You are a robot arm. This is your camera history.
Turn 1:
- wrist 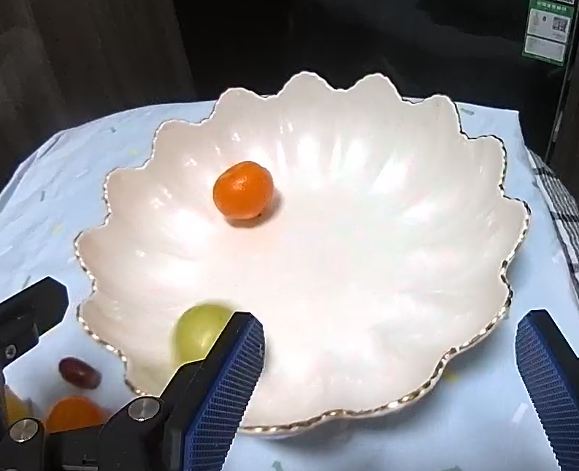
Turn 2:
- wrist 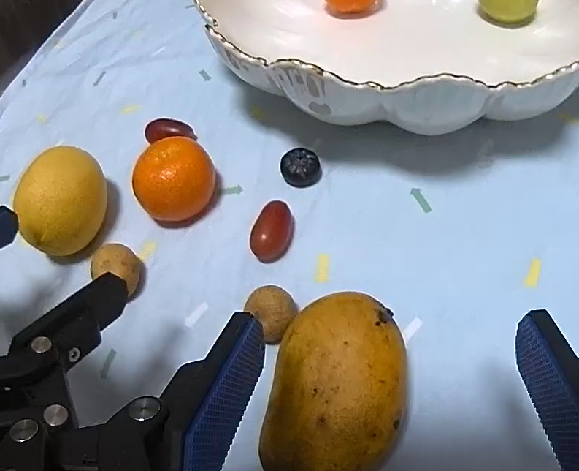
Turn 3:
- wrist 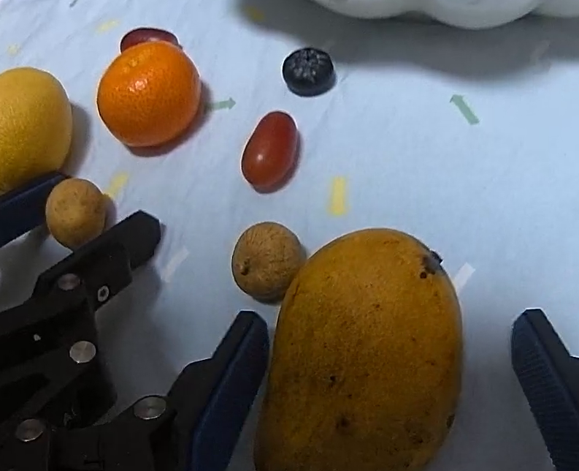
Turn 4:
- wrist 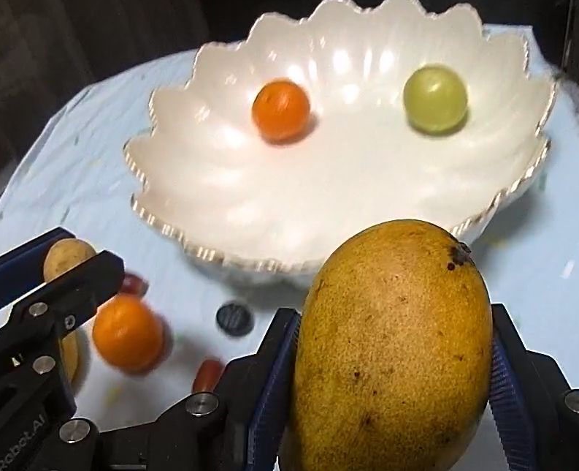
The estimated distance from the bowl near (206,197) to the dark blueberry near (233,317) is 4in.
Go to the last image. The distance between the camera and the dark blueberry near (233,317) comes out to 10in.
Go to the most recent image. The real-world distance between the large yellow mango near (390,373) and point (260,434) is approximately 1in.
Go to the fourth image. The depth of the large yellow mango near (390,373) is 3in.
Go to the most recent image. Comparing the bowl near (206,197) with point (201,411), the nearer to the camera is point (201,411).
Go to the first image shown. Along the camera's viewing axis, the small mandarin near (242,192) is 12in out.
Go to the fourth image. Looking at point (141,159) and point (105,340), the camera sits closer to point (105,340).
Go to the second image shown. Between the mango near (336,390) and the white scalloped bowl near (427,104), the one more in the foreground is the mango.
